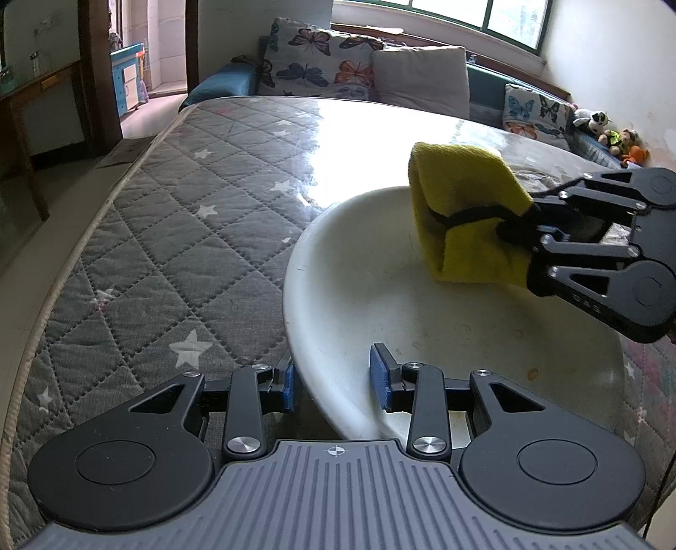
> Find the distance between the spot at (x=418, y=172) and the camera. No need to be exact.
Close to 21 cm.
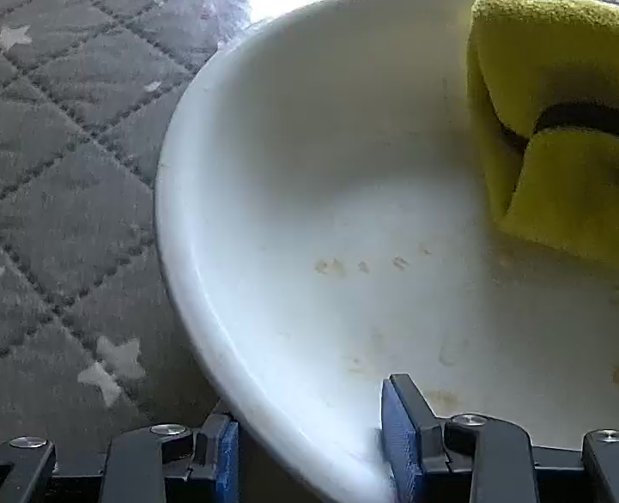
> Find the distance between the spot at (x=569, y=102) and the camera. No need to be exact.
Close to 21 cm.
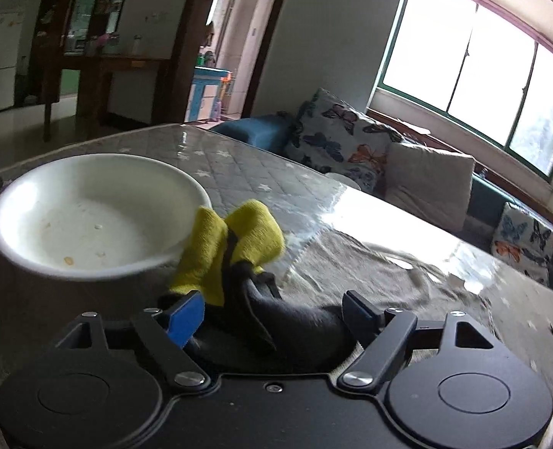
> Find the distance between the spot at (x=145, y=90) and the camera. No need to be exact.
Close to 217 cm.
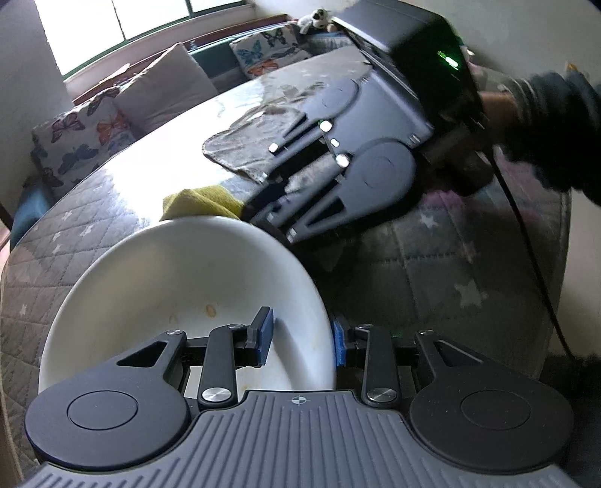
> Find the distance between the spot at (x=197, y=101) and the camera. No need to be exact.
Close to 150 cm.
